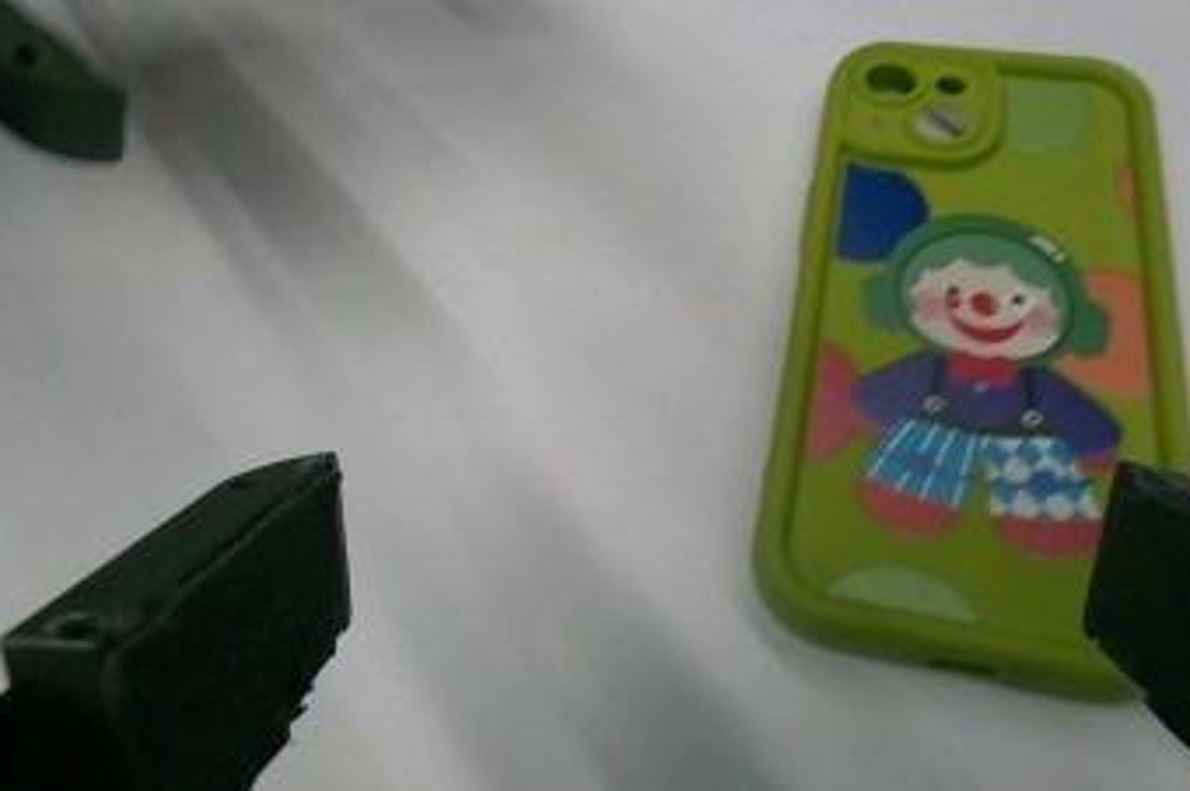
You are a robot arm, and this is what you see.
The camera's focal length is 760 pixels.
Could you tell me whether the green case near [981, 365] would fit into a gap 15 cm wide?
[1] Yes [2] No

1

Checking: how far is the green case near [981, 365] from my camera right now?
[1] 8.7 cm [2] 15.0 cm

2

